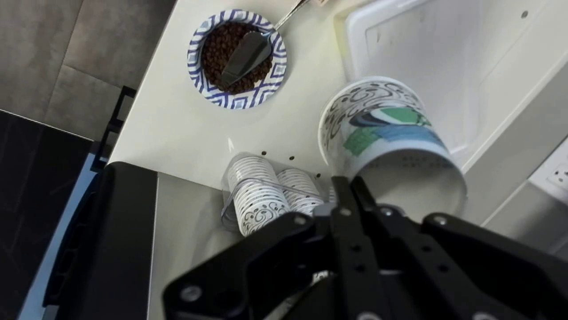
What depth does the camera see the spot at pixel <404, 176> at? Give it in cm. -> 17.3
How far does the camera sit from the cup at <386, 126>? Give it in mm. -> 168
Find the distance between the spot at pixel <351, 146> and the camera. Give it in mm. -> 174
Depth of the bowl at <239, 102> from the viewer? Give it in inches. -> 21.1
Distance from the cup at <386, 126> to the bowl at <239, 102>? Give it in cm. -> 39.8
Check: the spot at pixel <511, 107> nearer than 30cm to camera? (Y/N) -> N
